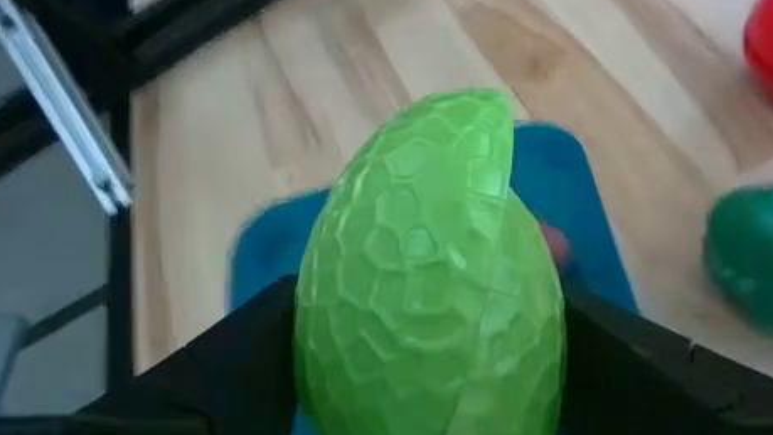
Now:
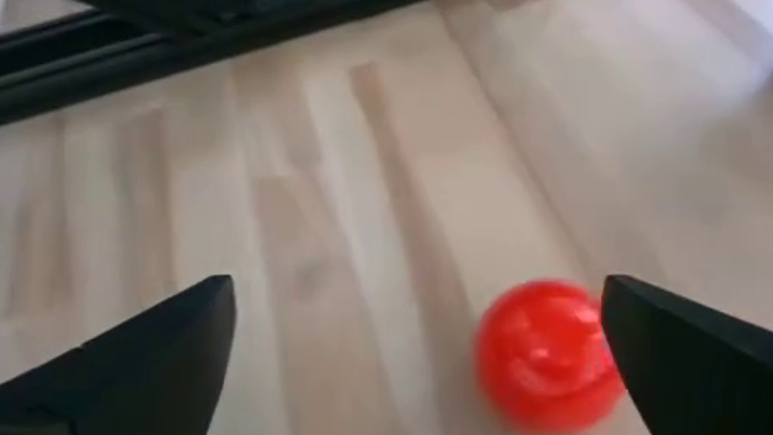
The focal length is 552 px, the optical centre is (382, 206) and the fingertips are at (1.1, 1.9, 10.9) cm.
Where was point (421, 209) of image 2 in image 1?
out of view
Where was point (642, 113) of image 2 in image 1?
out of view
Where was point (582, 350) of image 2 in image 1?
out of view
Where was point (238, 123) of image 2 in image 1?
out of view
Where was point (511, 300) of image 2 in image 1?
out of view
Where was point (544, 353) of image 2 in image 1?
out of view
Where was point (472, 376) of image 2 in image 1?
[742, 87]
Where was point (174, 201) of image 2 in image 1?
[386, 47]
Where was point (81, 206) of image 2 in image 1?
[304, 76]
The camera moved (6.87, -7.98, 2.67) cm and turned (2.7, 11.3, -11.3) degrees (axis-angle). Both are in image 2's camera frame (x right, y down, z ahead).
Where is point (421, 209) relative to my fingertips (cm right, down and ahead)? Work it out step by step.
Same point in image 1: out of view, so can't triangulate
Depth by eye: about 27.5 cm
Right of the camera = (x - centre x) * depth / focal length = (421 - 382) * 27.5 / 552 = 1.9 cm
Down from the camera = (y - centre y) * depth / focal length = (209 - 206) * 27.5 / 552 = 0.1 cm
Offset = (right, down, depth) - fingertips = (1.9, 0.1, 27.5) - (1.1, 1.9, 10.9) = (0.8, -1.8, 16.6) cm
Between the fingers? no
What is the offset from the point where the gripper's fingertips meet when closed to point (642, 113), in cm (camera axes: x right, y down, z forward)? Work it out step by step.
Same point in image 1: out of view, so can't triangulate
Depth by eye: about 29.0 cm
Right of the camera = (x - centre x) * depth / focal length = (642 - 382) * 29.0 / 552 = 13.7 cm
Down from the camera = (y - centre y) * depth / focal length = (113 - 206) * 29.0 / 552 = -4.9 cm
Offset = (right, down, depth) - fingertips = (13.7, -4.9, 29.0) - (1.1, 1.9, 10.9) = (12.6, -6.8, 18.1) cm
Between the fingers? no
